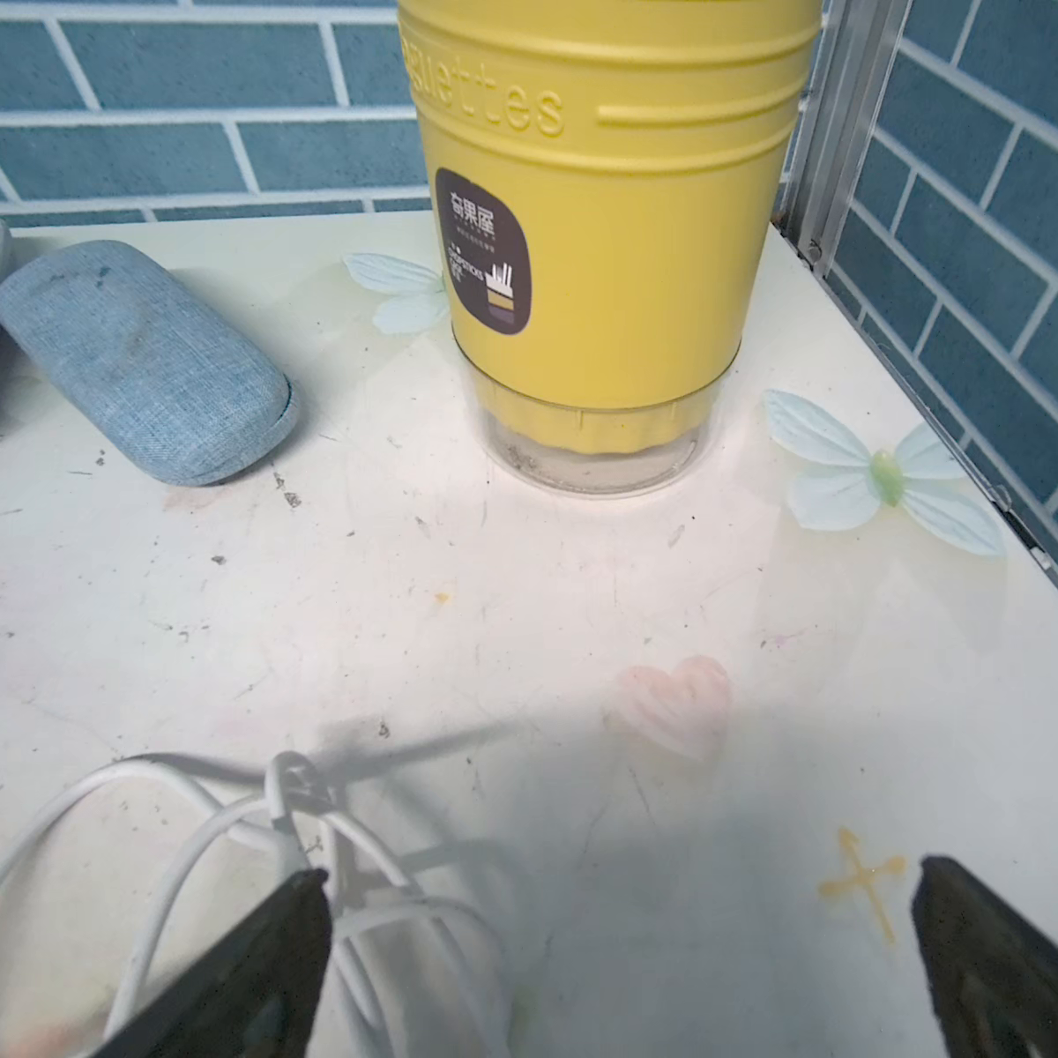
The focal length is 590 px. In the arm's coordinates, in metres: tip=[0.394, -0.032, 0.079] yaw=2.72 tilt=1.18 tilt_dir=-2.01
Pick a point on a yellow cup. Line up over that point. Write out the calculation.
Yellow cup: at (608, 119)
Going straight down, the gripper lands at: (596, 965)
Error right in the picture ≈ -0.004 m
Error up in the picture ≈ 0.129 m
Picture right, in the arm's axes = (cos(yaw), sin(yaw)) = (cos(2.72), sin(2.72)) = (-0.912, 0.409)
Picture up, in the arm's axes = (-sin(yaw), cos(yaw)) = (-0.409, -0.912)
Move = error right · picture right + error up · picture up = -0.004 · (-0.912, 0.409) + 0.129 · (-0.409, -0.912) = (-0.049, -0.119) m
Target = tip + move = (0.394, -0.032) + (-0.049, -0.119) = (0.345, -0.151) m
Distance to move = √((-0.049)² + (-0.119)²) = 0.129 m
Lined up before moving (within 0.02 m)? 0.129 ≥ 0.02, so no
